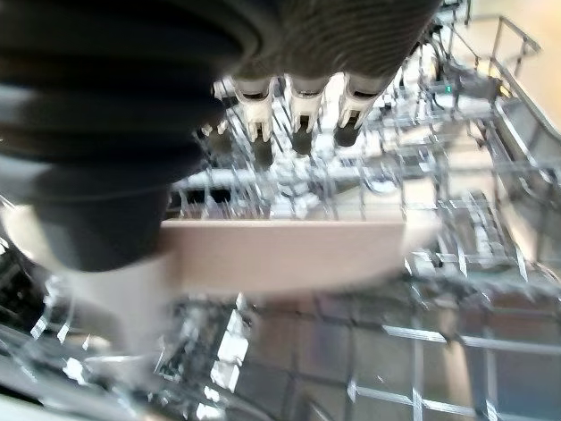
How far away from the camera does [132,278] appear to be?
0.258 ft

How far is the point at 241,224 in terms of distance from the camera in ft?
0.309

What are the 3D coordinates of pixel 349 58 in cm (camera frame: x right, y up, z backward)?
(1.7, 3.6, -7.2)

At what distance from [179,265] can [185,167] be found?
36mm

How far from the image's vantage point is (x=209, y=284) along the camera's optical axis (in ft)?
0.310

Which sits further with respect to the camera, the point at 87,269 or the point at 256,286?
the point at 256,286

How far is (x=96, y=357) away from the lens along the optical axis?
0.542ft

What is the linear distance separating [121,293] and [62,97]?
0.056m

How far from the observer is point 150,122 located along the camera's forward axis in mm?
54

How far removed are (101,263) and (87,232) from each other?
0.012m

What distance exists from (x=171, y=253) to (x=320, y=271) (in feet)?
0.170

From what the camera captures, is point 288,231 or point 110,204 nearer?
point 110,204

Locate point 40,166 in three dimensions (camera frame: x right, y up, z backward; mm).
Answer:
(-43, 8, -50)

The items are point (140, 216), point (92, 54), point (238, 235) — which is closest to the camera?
point (92, 54)

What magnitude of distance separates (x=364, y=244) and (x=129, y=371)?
155mm

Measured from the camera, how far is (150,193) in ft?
0.212

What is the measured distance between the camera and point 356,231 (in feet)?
0.336

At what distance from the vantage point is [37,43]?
4.0 centimetres

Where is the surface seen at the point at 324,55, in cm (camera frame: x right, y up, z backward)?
(1.0, 3.6, -7.0)

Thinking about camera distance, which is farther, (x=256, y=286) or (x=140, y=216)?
(x=256, y=286)

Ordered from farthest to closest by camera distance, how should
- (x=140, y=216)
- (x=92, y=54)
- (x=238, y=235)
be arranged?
(x=238, y=235) → (x=140, y=216) → (x=92, y=54)

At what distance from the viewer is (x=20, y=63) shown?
42 mm
